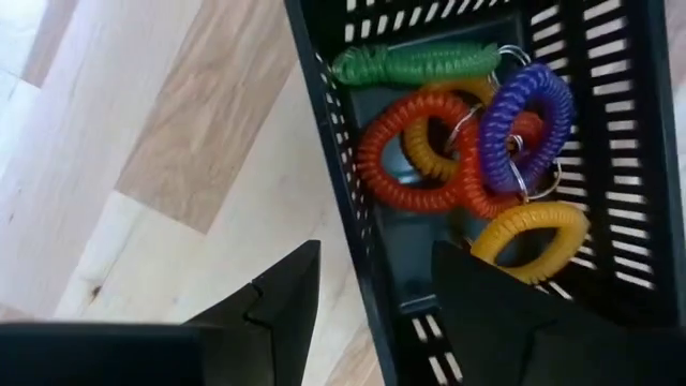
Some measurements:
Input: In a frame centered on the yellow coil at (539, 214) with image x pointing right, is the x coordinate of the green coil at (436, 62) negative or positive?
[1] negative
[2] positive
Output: [1] negative
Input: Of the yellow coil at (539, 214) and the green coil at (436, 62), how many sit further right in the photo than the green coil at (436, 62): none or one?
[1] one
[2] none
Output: [1] one
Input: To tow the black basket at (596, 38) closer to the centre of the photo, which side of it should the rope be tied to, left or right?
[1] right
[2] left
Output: [2] left
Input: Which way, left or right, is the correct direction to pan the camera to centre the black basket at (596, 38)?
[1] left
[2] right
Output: [2] right
